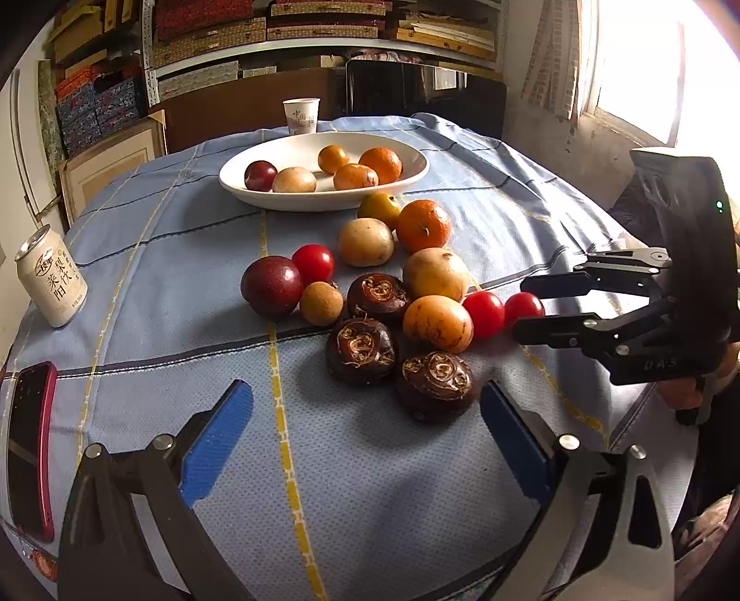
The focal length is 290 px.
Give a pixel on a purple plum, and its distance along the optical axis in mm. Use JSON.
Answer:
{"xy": [272, 285], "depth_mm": 163}

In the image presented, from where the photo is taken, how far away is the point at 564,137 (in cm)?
106.6

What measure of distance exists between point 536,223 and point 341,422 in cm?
31.3

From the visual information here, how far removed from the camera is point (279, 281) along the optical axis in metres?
0.165

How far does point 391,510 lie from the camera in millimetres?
102

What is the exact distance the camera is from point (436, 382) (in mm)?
129

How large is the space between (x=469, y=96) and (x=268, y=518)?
1.754 m

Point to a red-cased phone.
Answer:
(30, 453)

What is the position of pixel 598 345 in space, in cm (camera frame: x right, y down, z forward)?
(11.9, 2.1, 10.9)

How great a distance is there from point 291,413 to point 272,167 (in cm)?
26.1

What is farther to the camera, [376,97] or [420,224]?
[376,97]

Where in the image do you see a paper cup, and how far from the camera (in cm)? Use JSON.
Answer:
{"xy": [301, 116], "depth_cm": 44.5}

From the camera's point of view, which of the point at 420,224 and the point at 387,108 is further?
the point at 387,108

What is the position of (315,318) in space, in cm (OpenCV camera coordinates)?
(-3.1, 0.8, 17.1)

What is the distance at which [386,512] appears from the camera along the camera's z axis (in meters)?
0.101

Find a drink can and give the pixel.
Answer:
(51, 278)

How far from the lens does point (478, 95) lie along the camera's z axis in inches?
46.48

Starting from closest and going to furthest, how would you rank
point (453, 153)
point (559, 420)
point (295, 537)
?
point (295, 537)
point (559, 420)
point (453, 153)

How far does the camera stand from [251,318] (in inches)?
7.21

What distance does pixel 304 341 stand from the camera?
0.173m

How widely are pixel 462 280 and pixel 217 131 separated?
134.9 cm

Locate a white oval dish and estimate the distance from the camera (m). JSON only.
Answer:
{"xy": [324, 204], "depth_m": 0.242}
